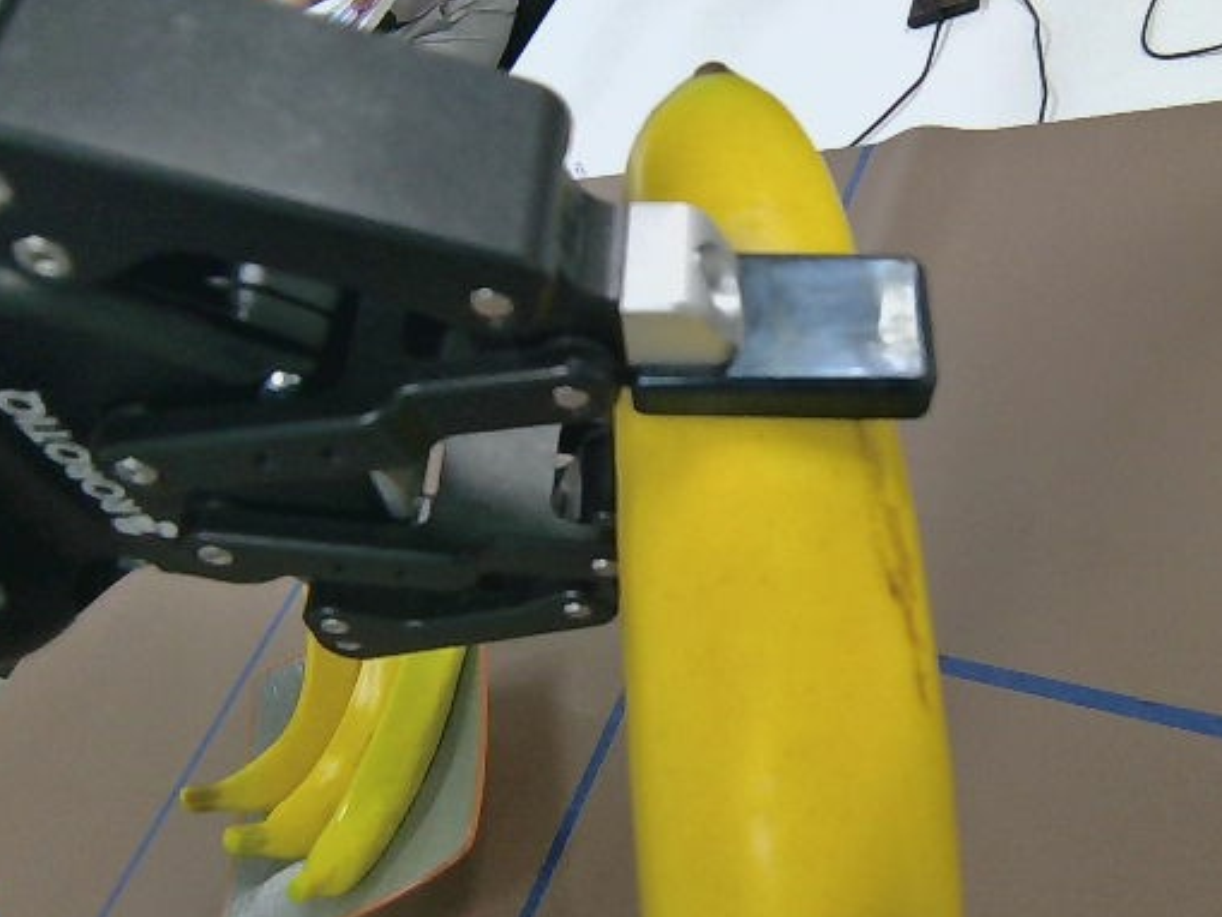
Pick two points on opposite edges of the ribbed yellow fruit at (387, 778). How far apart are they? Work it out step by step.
Real size ≈ 4.1 cm
Edge pixels: (359, 764), (417, 793)
Size in the image = √((417 - 359)² + (793 - 764)²) = 65 px
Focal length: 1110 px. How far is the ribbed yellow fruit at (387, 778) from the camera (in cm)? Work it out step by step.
Depth = focal length · real size / size in the image = 1110 · 4.1 / 65 = 70.0 cm
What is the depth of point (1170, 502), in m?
0.573
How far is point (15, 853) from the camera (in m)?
0.973
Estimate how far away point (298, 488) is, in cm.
17.5
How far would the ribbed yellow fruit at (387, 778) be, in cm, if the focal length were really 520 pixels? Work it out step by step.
Depth = focal length · real size / size in the image = 520 · 4.1 / 65 = 32.8 cm
